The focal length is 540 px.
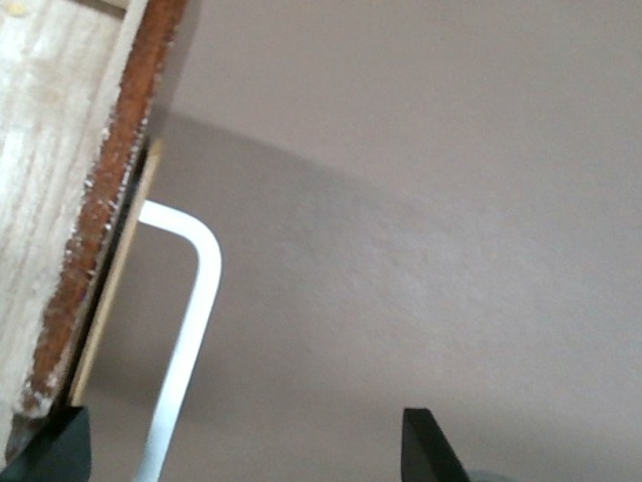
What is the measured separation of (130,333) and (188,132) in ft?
0.407

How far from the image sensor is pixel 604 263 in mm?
382

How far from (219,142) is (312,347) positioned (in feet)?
0.452

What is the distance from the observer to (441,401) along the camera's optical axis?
34.9 centimetres

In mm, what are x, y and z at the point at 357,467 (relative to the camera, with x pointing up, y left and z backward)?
(-140, -22, -333)

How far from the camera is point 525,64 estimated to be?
14.75 inches

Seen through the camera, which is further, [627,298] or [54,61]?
[627,298]

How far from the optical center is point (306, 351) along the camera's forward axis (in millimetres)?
329

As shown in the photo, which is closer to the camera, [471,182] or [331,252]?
[331,252]

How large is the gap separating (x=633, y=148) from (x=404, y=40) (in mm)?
182

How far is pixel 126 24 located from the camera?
17.8cm

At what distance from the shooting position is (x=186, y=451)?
1.010 ft

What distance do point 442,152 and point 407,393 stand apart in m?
0.157

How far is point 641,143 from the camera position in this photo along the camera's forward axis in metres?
0.394

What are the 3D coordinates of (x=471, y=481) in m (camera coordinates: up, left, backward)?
(-0.051, -0.032, -0.116)

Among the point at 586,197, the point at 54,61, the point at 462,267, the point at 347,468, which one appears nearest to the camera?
the point at 54,61

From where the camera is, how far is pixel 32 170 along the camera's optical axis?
0.194 m

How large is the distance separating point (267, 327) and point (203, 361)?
4.3 cm

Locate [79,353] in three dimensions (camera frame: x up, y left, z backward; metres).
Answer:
(-0.033, 0.071, -0.152)

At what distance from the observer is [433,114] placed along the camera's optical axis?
357 millimetres

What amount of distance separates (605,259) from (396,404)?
0.178m

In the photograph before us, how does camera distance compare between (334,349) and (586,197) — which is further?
(586,197)

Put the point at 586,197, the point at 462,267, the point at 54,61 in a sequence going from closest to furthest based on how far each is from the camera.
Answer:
the point at 54,61
the point at 462,267
the point at 586,197
